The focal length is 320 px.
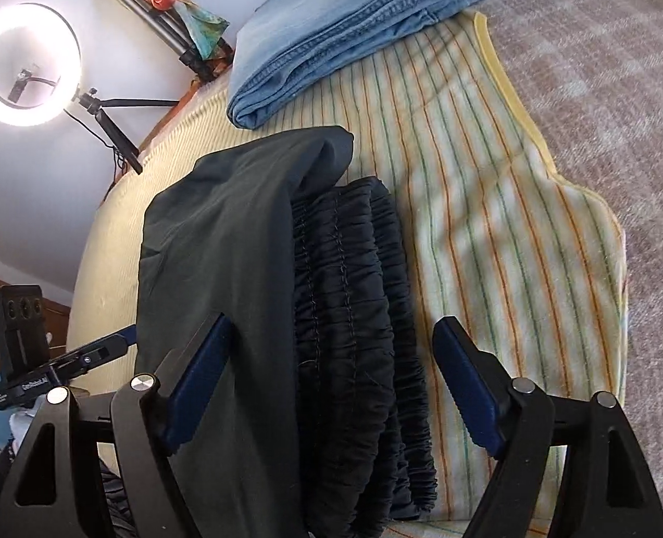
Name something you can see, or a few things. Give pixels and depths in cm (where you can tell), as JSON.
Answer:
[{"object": "small black tripod", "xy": [119, 138], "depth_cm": 45.6}, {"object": "pink-grey checked bedspread", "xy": [640, 141]}]

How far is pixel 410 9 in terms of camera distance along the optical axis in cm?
16.4

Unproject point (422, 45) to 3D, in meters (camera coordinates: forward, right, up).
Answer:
(0.181, 0.065, 0.156)

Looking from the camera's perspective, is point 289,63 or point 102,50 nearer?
point 289,63

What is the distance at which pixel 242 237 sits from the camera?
135mm

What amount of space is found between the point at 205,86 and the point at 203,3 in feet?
0.488

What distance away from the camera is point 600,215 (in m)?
0.092

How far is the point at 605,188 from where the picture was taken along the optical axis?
10.0 centimetres

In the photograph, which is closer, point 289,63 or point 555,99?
point 555,99

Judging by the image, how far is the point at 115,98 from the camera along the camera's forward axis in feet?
1.572

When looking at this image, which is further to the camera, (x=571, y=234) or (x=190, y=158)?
(x=190, y=158)

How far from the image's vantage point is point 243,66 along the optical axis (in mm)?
240

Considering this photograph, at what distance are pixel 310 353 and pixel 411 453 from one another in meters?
0.055

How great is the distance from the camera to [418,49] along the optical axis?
181mm

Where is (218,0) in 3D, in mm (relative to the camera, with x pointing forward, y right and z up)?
(351, -180, 415)

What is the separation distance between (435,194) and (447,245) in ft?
0.088

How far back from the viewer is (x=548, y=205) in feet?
0.357

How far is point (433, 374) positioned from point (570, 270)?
0.068 m
